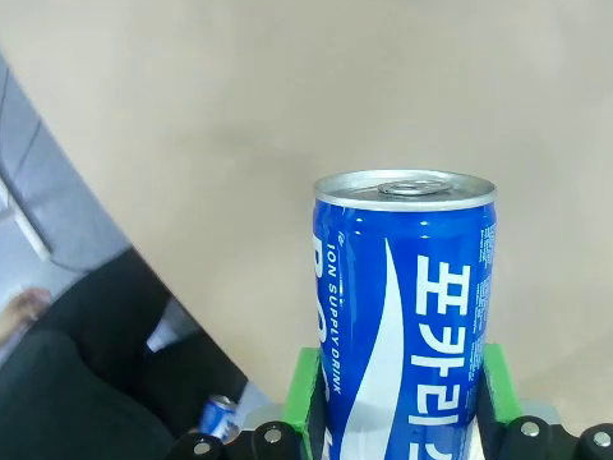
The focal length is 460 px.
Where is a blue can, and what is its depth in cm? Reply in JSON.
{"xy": [402, 298], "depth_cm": 10.8}
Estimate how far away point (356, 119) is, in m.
0.377
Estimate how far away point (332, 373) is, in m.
0.123
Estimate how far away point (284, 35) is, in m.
0.357
